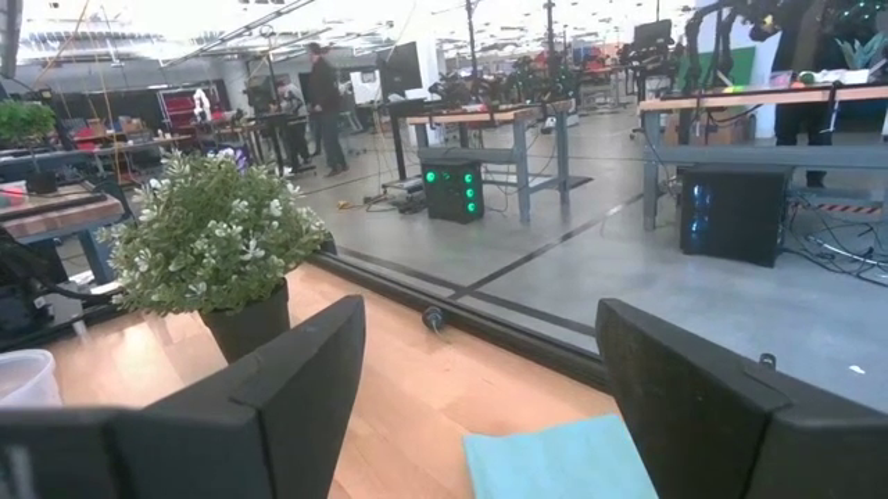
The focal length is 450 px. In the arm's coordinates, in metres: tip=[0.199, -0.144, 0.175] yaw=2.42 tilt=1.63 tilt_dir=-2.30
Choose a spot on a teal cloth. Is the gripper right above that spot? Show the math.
Teal cloth: at (572, 462)
Where the gripper would land: below the image
Error right in the image ~ 0.050 m
Error up in the image ~ 0.135 m
Image right, in the arm's axes = (cos(yaw), sin(yaw)) = (cos(2.42), sin(2.42)) = (-0.751, 0.661)
Image up, in the arm's axes = (-sin(yaw), cos(yaw)) = (-0.661, -0.751)
Move = error right * image right + error up * image up = 0.050 * (-0.751, 0.661) + 0.135 * (-0.661, -0.751) = (-0.127, -0.068) m
Goal = tip + move = (0.199, -0.144) + (-0.127, -0.068) = (0.072, -0.212) m
Distance to move = sqrt((-0.127)**2 + (-0.068)**2) = 0.144 m
Lined up (within 0.02 m)? 0.144 >= 0.02, so no
